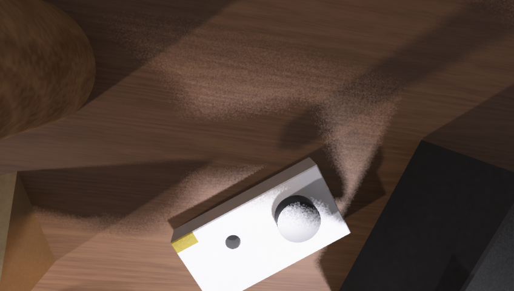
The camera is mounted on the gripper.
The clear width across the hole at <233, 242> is 0.6 cm.
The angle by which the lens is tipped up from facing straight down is 14°.
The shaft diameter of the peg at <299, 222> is 1.8 cm.
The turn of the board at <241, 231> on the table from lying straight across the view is 28°.
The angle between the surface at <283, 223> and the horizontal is 0°.
